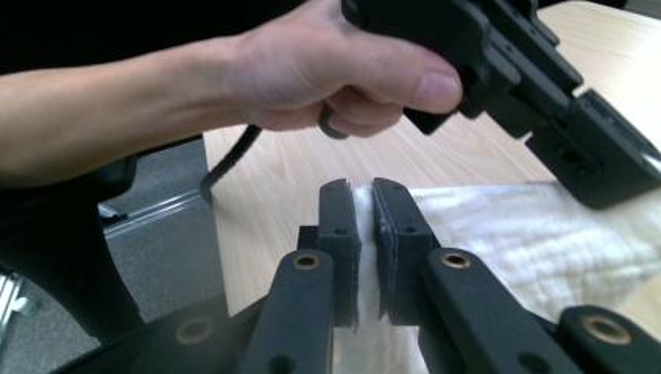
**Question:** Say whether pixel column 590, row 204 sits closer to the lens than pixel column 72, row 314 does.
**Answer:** yes

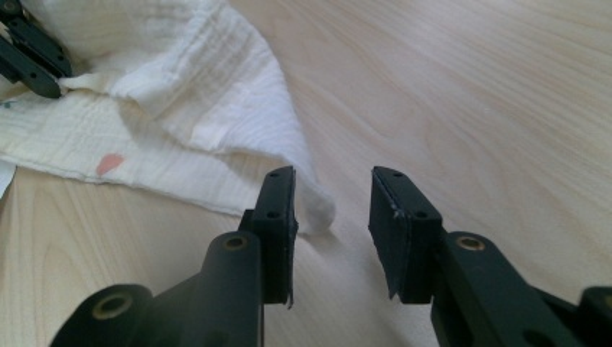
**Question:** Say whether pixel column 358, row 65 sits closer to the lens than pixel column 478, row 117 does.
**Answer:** no

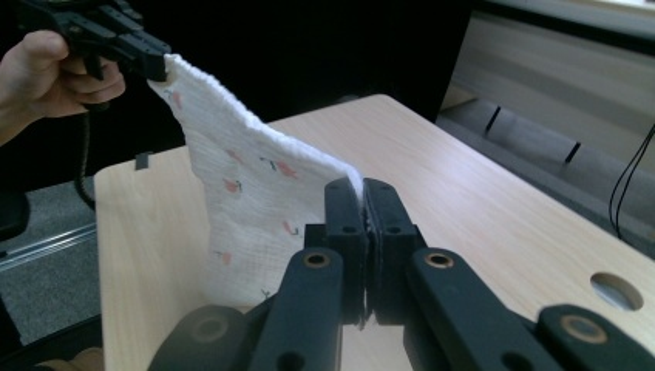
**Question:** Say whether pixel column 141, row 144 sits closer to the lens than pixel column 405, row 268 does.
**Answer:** no

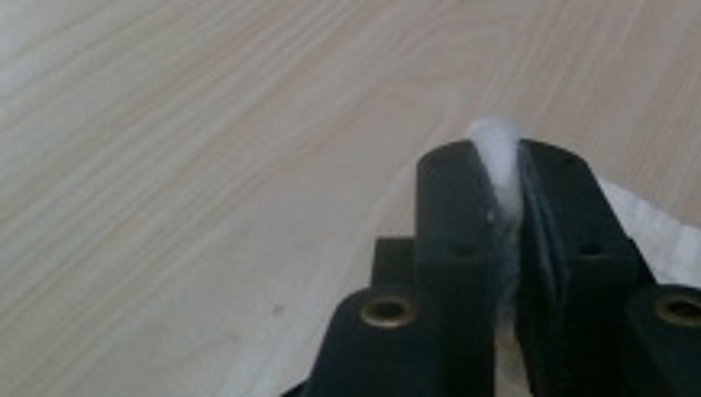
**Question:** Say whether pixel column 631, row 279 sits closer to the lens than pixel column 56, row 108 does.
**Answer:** yes

